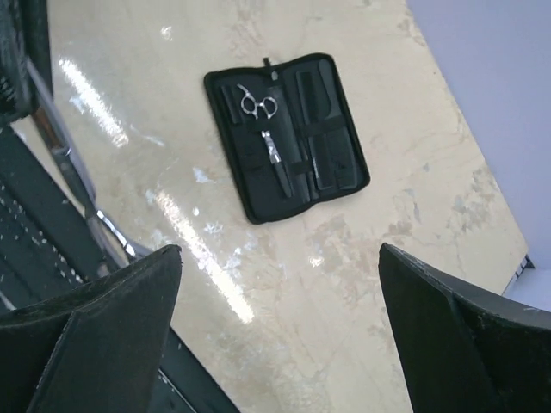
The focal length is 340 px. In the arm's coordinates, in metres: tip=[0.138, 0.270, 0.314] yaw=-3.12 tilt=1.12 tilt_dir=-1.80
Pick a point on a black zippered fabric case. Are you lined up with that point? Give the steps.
Black zippered fabric case: pixel (316, 163)
Spot straight below the gripper: (168, 265)
Error right in the picture ≈ 0.202 m
Error up in the picture ≈ 0.154 m
Picture right, in the arm's axes = (cos(yaw), sin(yaw)) = (cos(-3.12), sin(-3.12)) = (-1.000, -0.022)
Picture up, in the arm's axes = (-sin(yaw), cos(yaw)) = (0.022, -1.000)
Move = error right * picture right + error up * picture up = 0.202 * (-1.000, -0.022) + 0.154 * (0.022, -1.000) = (-0.199, -0.158) m
New position = tip + move = (0.138, 0.270) + (-0.199, -0.158) = (-0.061, 0.112) m
Distance to move = sqrt((-0.199)^2 + (-0.158)^2) = 0.254 m
Lined up (within 0.02 m)? 0.254 >= 0.02, so no
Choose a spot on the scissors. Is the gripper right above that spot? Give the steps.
Scissors: pixel (269, 103)
Spot straight below the gripper: (168, 265)
Error right in the picture ≈ 0.123 m
Error up in the picture ≈ 0.232 m
Picture right, in the arm's axes = (cos(yaw), sin(yaw)) = (cos(-3.12), sin(-3.12)) = (-1.000, -0.022)
Picture up, in the arm's axes = (-sin(yaw), cos(yaw)) = (0.022, -1.000)
Move = error right * picture right + error up * picture up = 0.123 * (-1.000, -0.022) + 0.232 * (0.022, -1.000) = (-0.118, -0.235) m
New position = tip + move = (0.138, 0.270) + (-0.118, -0.235) = (0.020, 0.035) m
Distance to move = sqrt((-0.118)^2 + (-0.235)^2) = 0.263 m
Lined up (within 0.02 m)? 0.263 >= 0.02, so no
